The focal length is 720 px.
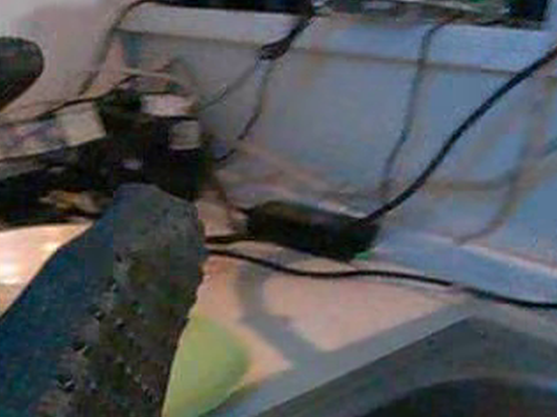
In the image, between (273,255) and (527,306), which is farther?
(273,255)

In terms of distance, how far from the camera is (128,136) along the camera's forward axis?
0.834m

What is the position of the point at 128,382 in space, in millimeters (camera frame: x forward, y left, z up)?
(77, 15, -18)

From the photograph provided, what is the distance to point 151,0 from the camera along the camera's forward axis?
97.7 cm

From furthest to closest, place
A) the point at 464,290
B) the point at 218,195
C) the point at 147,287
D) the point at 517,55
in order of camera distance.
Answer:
the point at 218,195 > the point at 464,290 > the point at 517,55 > the point at 147,287

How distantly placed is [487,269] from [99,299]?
0.585 metres

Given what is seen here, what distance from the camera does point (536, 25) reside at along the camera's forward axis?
1.972 feet

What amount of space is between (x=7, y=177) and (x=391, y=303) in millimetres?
371

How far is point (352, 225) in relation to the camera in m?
0.699

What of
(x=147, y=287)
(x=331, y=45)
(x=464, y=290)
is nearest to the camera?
(x=147, y=287)

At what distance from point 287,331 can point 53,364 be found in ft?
1.626

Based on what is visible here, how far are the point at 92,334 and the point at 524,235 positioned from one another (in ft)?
1.877

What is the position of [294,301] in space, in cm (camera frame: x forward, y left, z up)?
(60.7, -1.4, -7.7)

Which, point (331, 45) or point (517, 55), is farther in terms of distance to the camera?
point (331, 45)

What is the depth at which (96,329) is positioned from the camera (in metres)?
0.071

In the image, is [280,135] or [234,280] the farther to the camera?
[280,135]

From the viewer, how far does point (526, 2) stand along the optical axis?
61.8cm

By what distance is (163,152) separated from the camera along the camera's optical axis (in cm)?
83.6

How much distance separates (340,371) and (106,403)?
0.437 meters

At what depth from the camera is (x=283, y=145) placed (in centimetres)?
80.1

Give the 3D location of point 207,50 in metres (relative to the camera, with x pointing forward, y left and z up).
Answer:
(0.886, 0.088, 0.199)

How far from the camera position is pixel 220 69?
34.36 inches

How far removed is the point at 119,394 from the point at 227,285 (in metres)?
0.558
